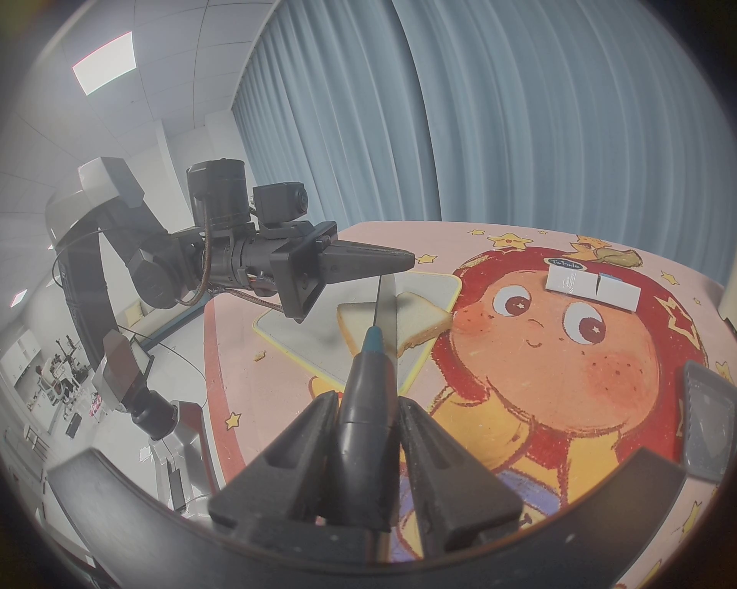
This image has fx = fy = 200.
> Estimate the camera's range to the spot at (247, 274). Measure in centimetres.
It's 15.1 cm away.
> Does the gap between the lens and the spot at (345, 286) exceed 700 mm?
No.
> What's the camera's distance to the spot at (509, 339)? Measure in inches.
Roughly 6.2 in.
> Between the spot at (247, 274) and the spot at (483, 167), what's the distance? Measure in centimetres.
They're about 95.3 cm apart.
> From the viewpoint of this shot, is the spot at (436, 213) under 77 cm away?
No.
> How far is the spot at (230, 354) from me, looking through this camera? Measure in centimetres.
Its depth is about 23.8 cm.
